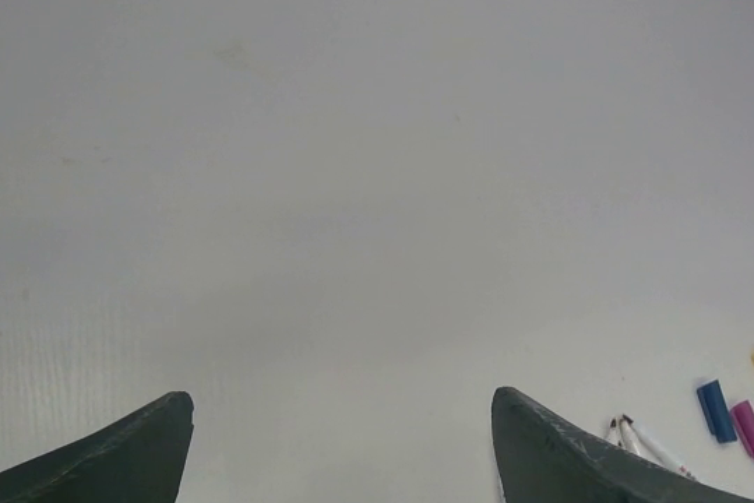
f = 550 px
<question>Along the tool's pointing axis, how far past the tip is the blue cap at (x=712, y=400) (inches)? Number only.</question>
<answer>4.6</answer>
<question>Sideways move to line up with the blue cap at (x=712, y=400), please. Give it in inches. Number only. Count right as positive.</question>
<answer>9.4</answer>
